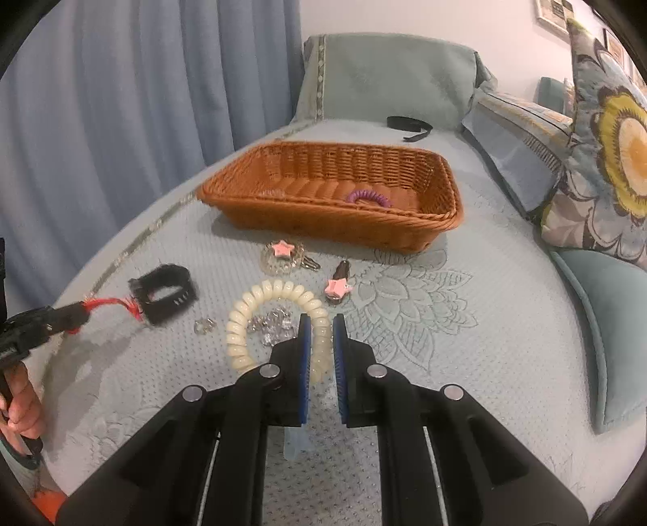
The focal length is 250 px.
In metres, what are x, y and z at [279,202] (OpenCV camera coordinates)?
(-0.039, -0.055, 0.223)

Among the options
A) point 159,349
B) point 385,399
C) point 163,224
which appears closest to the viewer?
point 385,399

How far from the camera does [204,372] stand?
166 millimetres

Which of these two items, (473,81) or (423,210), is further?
(473,81)

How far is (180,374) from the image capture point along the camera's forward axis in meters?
0.164

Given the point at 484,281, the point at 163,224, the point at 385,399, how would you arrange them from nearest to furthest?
the point at 385,399 < the point at 484,281 < the point at 163,224

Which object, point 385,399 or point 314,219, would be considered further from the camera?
point 314,219

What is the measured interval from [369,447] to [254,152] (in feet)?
1.283

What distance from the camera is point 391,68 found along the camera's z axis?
782 millimetres

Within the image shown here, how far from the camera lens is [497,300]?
20.3 cm

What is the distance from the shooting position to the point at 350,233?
9.55 inches

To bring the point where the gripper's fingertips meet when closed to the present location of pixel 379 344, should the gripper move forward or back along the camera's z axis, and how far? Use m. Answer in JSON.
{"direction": "forward", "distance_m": 0.051}

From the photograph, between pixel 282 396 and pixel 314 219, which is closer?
pixel 282 396

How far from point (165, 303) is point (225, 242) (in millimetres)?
114

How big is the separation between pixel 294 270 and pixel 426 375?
15.3 centimetres

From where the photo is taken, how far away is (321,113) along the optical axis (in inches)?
38.17

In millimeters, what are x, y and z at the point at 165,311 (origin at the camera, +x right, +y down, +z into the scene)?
(-146, 45, 195)

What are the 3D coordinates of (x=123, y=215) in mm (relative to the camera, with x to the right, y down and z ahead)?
(-483, -115, 455)

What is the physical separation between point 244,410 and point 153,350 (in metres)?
0.180

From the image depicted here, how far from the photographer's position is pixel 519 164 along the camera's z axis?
14.80 inches

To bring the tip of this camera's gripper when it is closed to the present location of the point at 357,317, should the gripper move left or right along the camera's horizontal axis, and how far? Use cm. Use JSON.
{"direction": "right", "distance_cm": 2.8}

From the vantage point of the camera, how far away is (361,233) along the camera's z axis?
9.38 inches

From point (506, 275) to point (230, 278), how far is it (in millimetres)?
303

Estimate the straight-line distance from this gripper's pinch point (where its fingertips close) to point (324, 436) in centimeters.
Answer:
7.5

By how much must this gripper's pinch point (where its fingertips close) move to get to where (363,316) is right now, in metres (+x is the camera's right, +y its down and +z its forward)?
(0.032, 0.007, 0.071)

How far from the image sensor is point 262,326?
0.643 feet

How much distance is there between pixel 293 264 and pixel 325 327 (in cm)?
13.2
